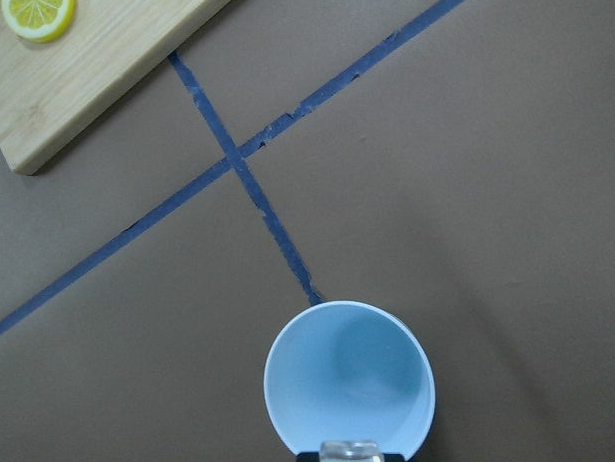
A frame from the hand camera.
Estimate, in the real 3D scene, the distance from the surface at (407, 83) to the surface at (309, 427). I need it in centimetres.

Around 20.9 centimetres

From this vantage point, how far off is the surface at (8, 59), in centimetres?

Around 37.1 centimetres

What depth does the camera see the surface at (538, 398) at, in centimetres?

Around 25.5 centimetres

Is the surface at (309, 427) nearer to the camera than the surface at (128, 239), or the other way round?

The surface at (309, 427)

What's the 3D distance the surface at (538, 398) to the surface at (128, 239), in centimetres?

Around 28.9 centimetres

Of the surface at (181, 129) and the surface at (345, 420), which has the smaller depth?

The surface at (345, 420)

